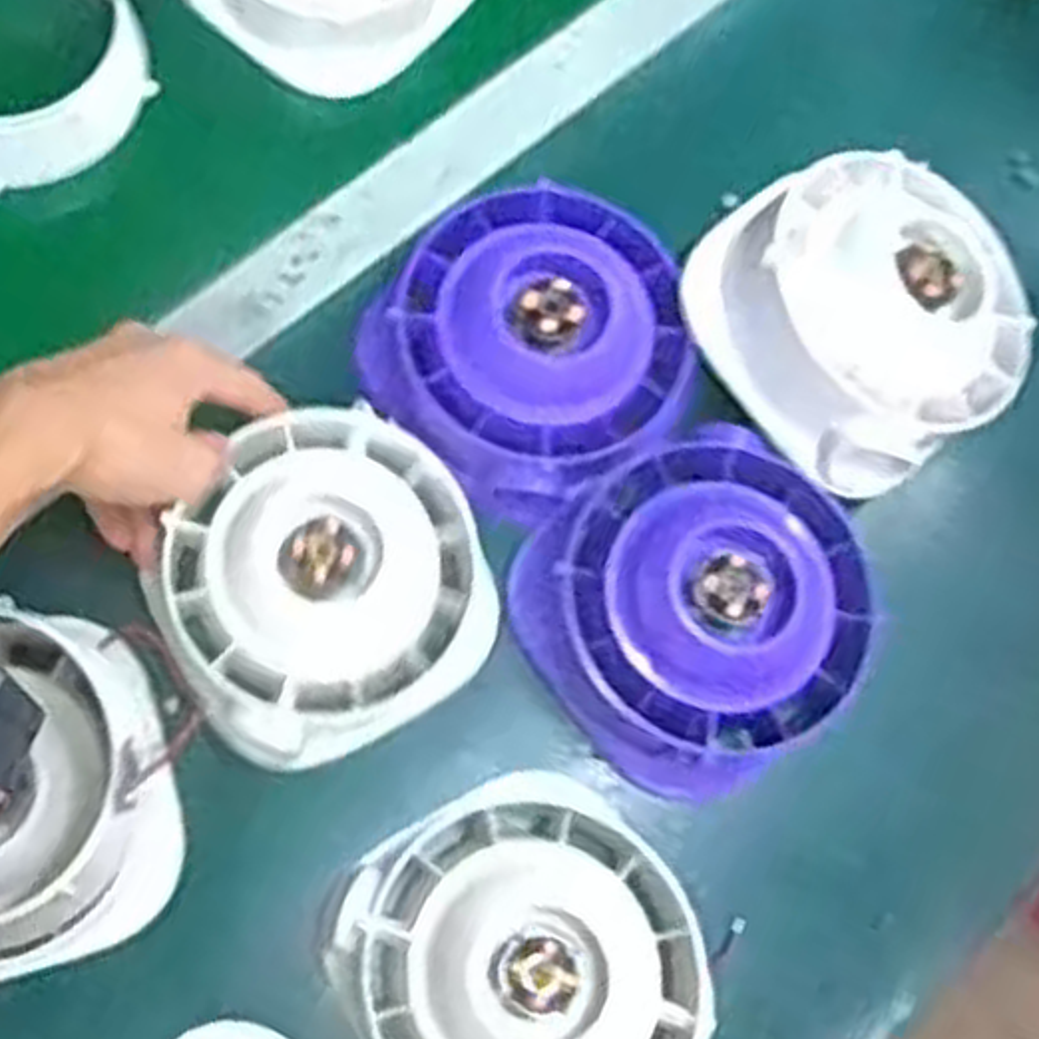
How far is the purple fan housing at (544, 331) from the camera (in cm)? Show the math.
Edges: (651, 231), (440, 457)
True size: about 13.7 cm
Size in pixels = sqrt((651 - 440)^2 + (457 - 231)^2) = 309 px
Focal length: about 1460 px
Depth = focal length * true size / size in pixels = 1460 * 13.7 / 309 = 64.7 cm
